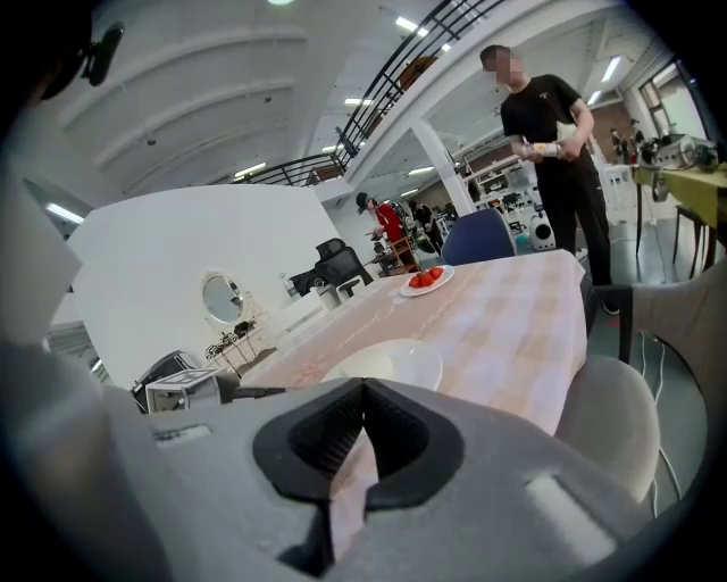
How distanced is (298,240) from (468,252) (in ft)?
6.317

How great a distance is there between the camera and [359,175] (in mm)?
3422

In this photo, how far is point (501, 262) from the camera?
31.4cm

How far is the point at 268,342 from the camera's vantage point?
59.55 inches

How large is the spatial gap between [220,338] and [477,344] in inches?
87.16

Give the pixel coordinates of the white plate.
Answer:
(392,364)

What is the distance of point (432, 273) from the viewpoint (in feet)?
1.323

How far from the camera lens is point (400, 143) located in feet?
8.191

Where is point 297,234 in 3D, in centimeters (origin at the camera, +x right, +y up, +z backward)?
(-85.5, 72.0, -204.9)

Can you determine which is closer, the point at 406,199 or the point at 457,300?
the point at 457,300

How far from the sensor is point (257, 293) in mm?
1820

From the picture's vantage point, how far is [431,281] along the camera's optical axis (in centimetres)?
39.3

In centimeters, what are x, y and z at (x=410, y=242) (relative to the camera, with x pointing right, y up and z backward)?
(52.5, 55.1, -187.2)

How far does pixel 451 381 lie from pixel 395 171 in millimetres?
5035

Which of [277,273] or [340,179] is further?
[340,179]

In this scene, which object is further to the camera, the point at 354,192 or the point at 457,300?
the point at 354,192

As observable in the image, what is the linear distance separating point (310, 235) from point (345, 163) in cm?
301.5

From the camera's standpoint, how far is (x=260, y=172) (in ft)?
9.894
